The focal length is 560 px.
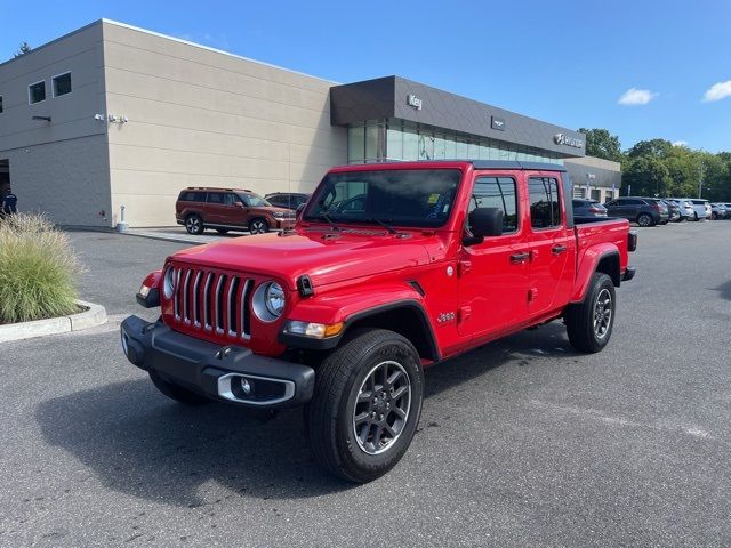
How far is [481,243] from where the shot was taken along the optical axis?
4.17m

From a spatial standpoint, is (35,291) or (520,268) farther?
(35,291)

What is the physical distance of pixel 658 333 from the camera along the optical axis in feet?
23.0

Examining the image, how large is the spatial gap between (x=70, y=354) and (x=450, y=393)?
3924 millimetres

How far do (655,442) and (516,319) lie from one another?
53.0 inches

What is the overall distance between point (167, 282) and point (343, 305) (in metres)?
1.54

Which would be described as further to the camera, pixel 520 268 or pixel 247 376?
pixel 520 268

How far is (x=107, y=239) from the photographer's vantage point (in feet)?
63.8

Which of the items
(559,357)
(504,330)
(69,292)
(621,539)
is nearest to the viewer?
(621,539)

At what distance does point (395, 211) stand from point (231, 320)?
1.64 meters

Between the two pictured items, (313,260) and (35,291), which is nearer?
(313,260)

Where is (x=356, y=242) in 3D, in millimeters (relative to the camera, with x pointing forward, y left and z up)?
(3812, 58, 212)

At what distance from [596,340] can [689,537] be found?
3.33m

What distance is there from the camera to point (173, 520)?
116 inches

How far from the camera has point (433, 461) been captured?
3607mm

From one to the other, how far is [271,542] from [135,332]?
1.74m

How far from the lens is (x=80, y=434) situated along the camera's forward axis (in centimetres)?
397

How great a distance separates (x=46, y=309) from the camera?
685 centimetres

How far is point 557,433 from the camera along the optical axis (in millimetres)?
4023

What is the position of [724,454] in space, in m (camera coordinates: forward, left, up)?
(3.70, -2.35, -1.19)

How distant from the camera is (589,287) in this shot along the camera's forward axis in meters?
5.76

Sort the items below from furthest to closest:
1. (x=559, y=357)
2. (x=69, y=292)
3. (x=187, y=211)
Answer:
(x=187, y=211) > (x=69, y=292) > (x=559, y=357)

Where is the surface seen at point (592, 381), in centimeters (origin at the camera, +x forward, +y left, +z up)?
(516, -207, -99)
